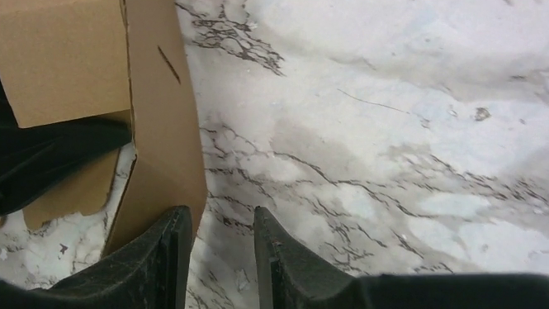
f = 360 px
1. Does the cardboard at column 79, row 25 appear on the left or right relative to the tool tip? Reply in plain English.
To bring the tool in line with the cardboard at column 79, row 25, nudge it left.
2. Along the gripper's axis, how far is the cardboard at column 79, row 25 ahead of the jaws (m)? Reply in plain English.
In the pointing direction, the distance still to close between the jaws and the cardboard at column 79, row 25 is 0.036m.
